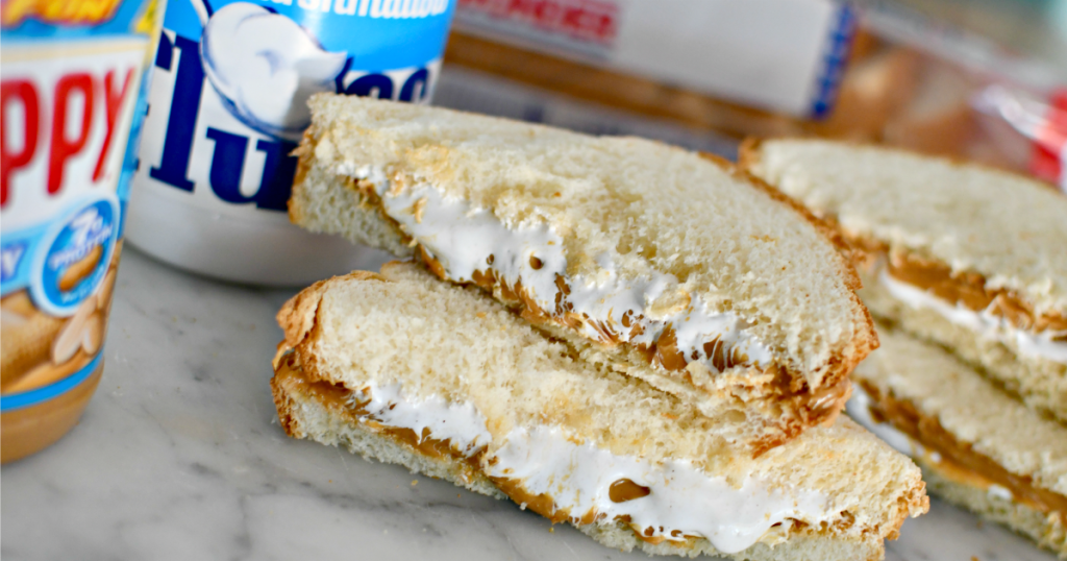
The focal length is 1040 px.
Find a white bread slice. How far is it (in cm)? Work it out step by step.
Pixel: (601, 245)
Edges: (306, 133), (870, 347)
Apparent size = sqrt((870 - 306)**2 + (347 - 133)**2) = 603 px
Physical size ~ 12.5 cm
Distance = focal length * physical size / apparent size = 1040 * 12.5 / 603 = 21.6 cm
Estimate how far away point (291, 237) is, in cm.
23.4
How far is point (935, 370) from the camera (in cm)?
27.0
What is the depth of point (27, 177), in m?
0.150
